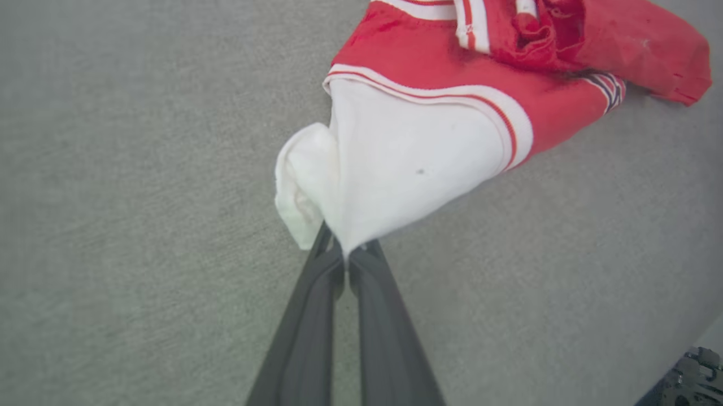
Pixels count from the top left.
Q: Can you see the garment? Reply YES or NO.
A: YES.
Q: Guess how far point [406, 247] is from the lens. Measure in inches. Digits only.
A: 5.9
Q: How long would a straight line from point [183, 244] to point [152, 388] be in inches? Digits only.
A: 2.6
